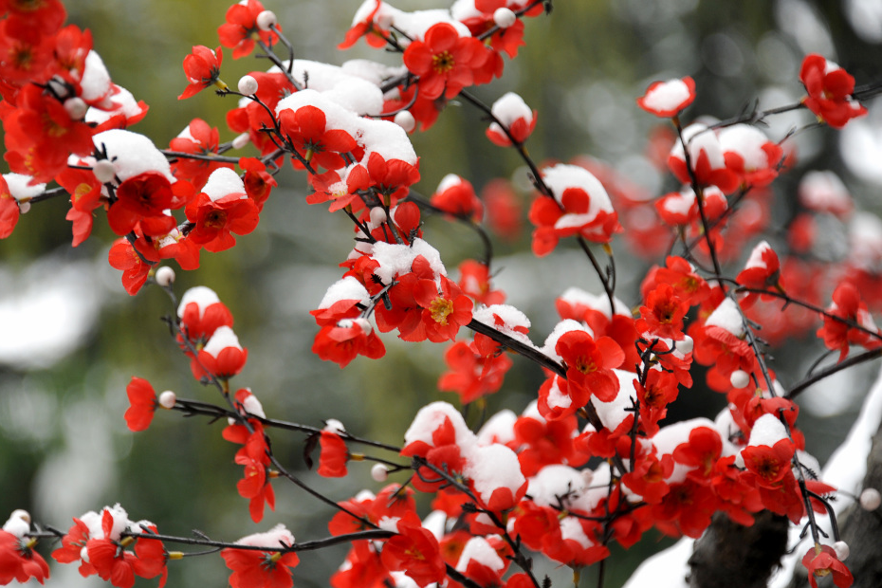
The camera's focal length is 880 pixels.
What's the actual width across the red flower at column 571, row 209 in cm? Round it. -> Looks like 4cm.
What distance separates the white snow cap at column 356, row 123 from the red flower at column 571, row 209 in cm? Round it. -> Around 14cm.
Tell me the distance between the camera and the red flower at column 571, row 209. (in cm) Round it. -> Depth: 43cm.
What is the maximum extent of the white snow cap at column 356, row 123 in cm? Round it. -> It measures roughly 5cm.
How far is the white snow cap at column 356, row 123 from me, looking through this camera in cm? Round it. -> That's 34cm.
